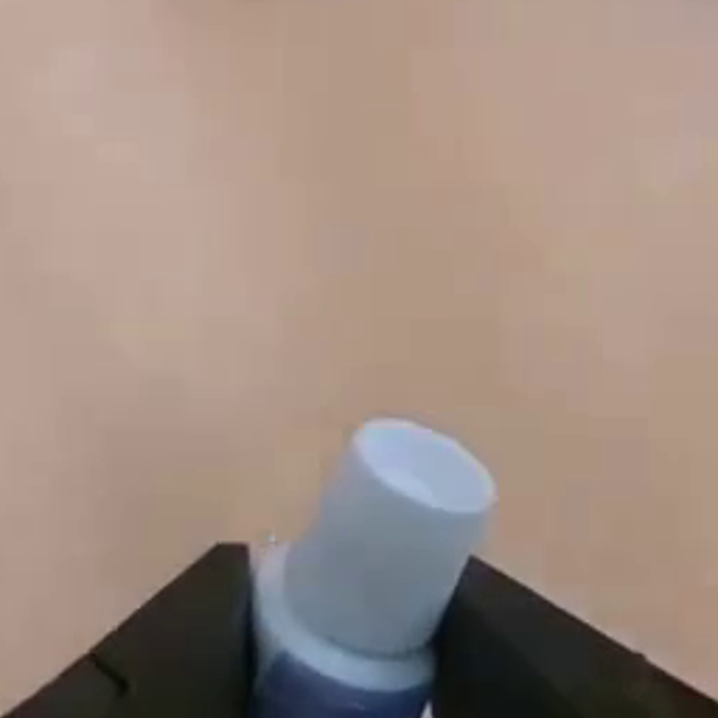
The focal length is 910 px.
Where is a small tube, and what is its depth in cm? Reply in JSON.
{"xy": [351, 584], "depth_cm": 8.4}
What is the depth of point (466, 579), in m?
0.093
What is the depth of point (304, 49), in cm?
16.7
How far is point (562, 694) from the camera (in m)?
0.069
